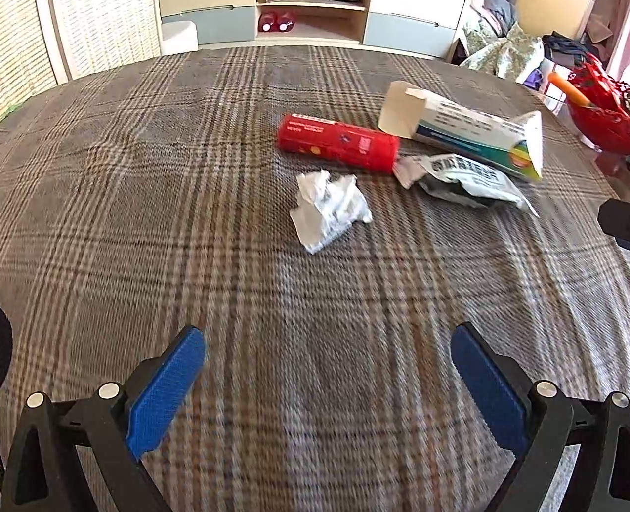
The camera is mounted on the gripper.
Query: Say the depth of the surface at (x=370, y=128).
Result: 26.4 cm
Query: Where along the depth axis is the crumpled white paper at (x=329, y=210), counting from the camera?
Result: 16.8 cm
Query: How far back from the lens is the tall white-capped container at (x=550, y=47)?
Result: Tall white-capped container not visible
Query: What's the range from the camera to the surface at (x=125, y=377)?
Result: 13.6 cm
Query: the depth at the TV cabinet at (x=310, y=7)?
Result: 113.2 cm
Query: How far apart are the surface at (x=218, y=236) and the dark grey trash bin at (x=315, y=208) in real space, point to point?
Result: Not found
